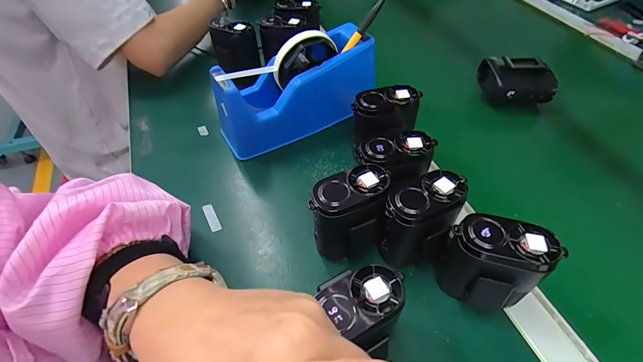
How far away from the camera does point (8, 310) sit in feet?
0.65

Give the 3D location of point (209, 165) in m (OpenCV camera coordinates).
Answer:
(-0.135, -0.019, 0.412)

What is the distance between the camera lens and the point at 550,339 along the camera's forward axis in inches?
10.77

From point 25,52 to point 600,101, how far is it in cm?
123.9

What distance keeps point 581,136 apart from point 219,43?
1.02m

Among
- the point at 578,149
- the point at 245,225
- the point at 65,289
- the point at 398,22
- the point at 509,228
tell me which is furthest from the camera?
the point at 398,22

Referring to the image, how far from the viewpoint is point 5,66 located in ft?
1.68

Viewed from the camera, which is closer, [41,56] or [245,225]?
[245,225]

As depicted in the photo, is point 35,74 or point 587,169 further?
point 587,169

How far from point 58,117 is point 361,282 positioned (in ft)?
2.01

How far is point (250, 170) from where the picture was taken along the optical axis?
404 mm

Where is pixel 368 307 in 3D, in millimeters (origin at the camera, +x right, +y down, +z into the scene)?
(30, 82, 220)

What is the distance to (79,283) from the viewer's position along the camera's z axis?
0.21 metres

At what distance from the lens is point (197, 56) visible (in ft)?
1.93

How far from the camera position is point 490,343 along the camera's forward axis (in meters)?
0.28

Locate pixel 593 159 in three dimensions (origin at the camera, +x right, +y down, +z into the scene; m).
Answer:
(0.788, -0.063, 0.989)

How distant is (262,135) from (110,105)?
0.38 meters

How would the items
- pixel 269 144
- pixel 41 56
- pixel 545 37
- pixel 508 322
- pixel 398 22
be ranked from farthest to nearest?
1. pixel 398 22
2. pixel 545 37
3. pixel 41 56
4. pixel 269 144
5. pixel 508 322

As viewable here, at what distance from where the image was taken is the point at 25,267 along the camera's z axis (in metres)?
0.21

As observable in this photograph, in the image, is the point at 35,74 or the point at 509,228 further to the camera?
the point at 35,74

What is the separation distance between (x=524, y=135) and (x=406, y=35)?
28.76 inches

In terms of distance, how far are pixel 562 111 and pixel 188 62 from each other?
0.97 m

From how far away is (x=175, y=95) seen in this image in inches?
20.48
